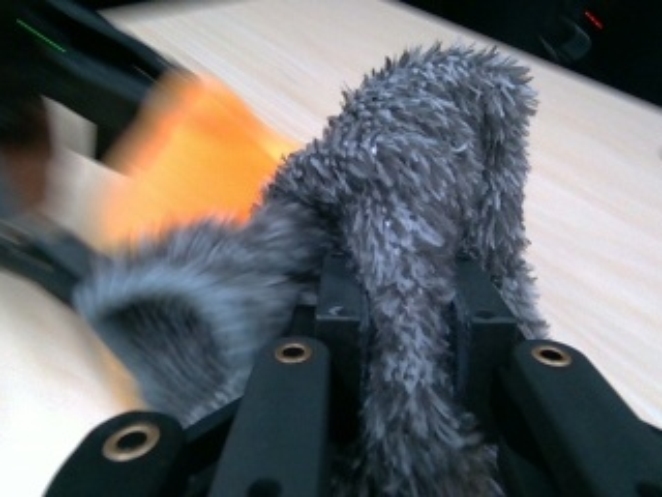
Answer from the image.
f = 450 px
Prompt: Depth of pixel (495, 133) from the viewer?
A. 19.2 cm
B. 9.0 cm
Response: B.

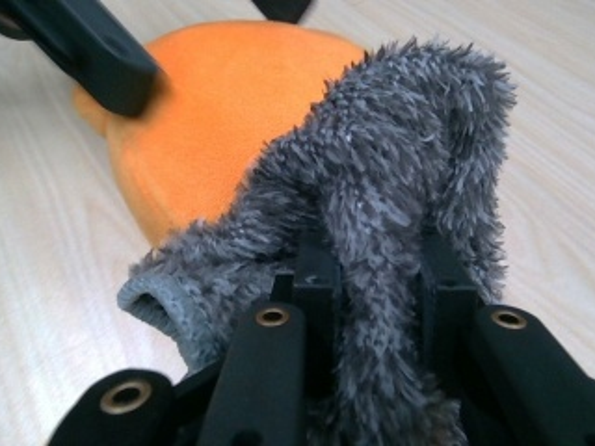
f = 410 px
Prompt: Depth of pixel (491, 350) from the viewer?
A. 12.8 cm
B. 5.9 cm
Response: B.

